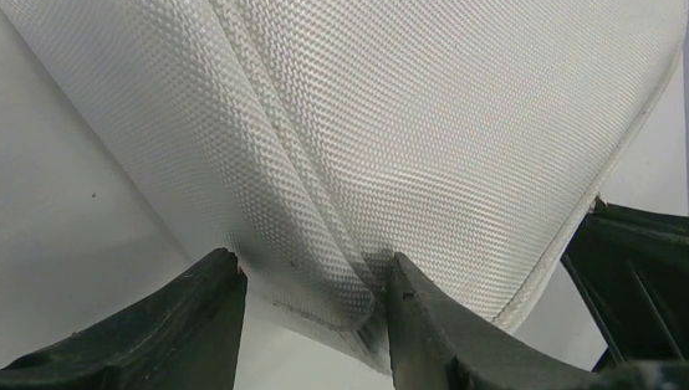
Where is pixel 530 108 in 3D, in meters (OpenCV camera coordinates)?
(0.061, -0.028, 0.179)

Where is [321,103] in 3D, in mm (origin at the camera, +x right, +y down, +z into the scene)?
(-5, -20, 119)

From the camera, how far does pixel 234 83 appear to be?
0.105 metres

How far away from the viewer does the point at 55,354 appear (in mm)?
75

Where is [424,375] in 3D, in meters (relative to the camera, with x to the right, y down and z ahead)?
(0.011, 0.026, 0.077)

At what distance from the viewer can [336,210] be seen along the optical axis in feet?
0.409

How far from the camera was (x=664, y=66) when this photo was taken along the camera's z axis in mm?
257

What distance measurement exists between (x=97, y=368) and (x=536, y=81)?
15.9 cm

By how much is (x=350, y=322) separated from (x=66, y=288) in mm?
93

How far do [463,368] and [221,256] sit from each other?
77mm

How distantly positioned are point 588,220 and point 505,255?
2.92 inches

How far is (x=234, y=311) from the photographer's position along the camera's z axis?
0.430 ft

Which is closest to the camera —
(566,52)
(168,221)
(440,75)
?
(440,75)

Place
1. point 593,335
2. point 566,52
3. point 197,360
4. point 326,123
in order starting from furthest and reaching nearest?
point 593,335
point 566,52
point 326,123
point 197,360

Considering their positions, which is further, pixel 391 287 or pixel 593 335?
pixel 593 335

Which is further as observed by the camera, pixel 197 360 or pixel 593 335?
pixel 593 335

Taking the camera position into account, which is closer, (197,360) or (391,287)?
(197,360)

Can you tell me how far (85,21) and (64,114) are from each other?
5.9 cm

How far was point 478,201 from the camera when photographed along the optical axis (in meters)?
0.161

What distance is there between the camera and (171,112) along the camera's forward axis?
11.5 centimetres

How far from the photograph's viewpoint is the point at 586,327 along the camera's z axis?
0.455 meters

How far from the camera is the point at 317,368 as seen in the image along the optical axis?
9.56 inches

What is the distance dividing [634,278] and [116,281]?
201 millimetres
